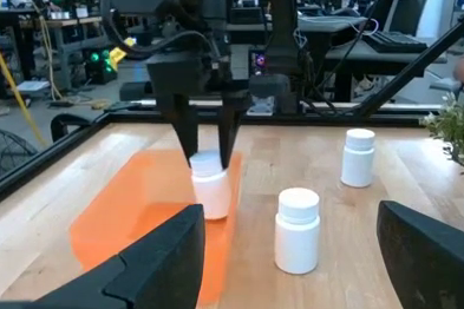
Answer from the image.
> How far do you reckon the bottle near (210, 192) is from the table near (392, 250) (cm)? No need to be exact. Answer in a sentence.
distance from the bottle near (210, 192) to the table near (392, 250) is roughly 32 centimetres
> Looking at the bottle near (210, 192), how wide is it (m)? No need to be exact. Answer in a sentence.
Width-wise, the bottle near (210, 192) comes in at 0.04 metres.
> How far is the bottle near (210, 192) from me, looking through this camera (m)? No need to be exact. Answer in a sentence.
Measured from the camera, the bottle near (210, 192) is 0.40 metres away.
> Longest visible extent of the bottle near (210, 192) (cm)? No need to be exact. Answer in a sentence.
The maximum extent of the bottle near (210, 192) is roughly 7 centimetres.
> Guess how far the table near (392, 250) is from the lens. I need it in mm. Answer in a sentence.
The range from the camera to the table near (392, 250) is 97 millimetres.
